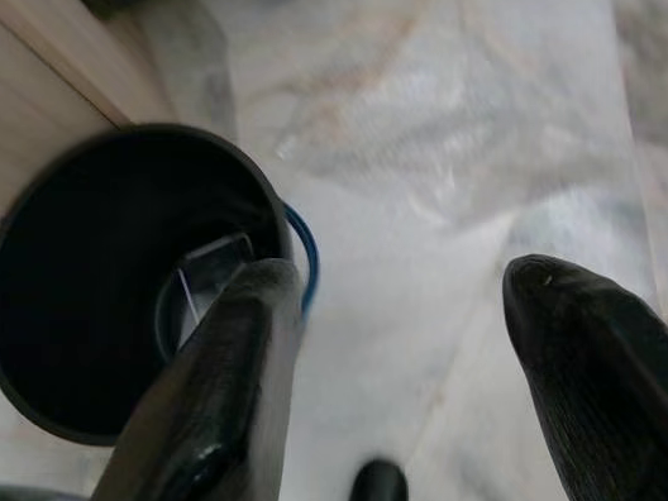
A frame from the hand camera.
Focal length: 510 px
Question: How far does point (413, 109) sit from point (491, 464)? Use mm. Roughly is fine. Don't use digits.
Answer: Four hundred ninety-seven millimetres.

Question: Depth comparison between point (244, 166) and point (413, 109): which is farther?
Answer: Point (413, 109).

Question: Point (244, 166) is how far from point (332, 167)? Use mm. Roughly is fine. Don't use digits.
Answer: Two hundred ninety-nine millimetres.

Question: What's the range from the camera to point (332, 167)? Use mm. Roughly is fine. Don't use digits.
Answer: Seven hundred fifty-five millimetres.

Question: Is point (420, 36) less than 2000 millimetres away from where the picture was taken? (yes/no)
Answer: Yes.

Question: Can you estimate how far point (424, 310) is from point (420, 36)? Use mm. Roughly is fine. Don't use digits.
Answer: Four hundred twenty-one millimetres.

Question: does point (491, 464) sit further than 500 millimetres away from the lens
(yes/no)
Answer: Yes.

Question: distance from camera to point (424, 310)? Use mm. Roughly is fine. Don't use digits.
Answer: Six hundred ninety-six millimetres.

